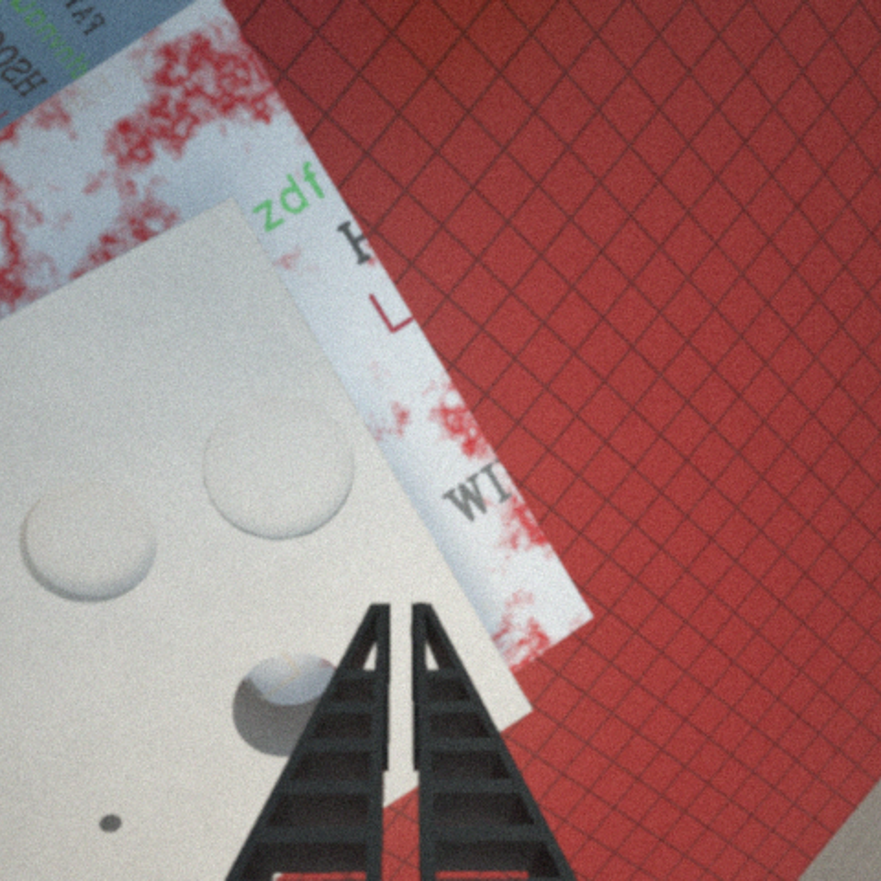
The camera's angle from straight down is 17 deg.
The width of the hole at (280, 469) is 5 centimetres.
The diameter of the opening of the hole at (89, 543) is 4 centimetres.
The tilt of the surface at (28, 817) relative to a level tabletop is 0 deg.
